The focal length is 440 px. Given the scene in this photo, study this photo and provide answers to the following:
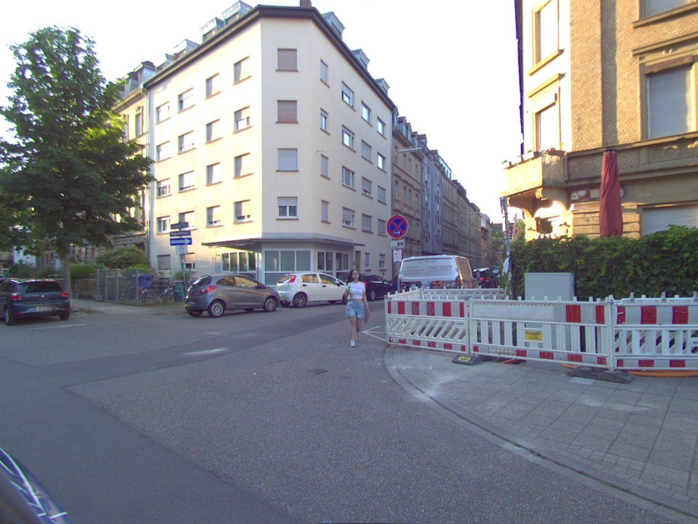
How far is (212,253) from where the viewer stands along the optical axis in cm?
2921

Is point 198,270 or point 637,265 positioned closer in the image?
point 637,265

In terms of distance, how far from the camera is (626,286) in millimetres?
6839

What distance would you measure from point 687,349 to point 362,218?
92.3 feet

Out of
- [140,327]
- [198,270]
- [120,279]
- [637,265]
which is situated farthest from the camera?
[198,270]

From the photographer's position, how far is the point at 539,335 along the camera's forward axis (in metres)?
6.52

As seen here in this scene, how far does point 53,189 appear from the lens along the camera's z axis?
15527 mm

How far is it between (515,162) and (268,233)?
49.2 ft

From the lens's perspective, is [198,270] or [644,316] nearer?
[644,316]

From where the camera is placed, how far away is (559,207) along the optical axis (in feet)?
47.4

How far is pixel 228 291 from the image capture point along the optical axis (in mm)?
15510

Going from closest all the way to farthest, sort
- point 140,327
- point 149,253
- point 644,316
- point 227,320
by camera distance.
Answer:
point 644,316, point 140,327, point 227,320, point 149,253

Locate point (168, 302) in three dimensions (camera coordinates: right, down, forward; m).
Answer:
(-8.91, 1.97, 21.96)

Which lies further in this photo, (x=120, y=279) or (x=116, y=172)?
(x=120, y=279)

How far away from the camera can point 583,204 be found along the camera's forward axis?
13.6 m

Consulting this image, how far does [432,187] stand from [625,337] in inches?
2105

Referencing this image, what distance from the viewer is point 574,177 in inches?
540

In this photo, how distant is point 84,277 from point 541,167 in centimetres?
2616

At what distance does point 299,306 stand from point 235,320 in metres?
4.41

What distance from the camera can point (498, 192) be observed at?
15852 millimetres

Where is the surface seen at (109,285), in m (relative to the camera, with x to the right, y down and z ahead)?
(-12.34, 1.20, 23.03)

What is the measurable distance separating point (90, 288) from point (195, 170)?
10253 mm

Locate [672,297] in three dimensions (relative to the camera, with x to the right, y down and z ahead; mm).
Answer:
(4369, 459, 5688)
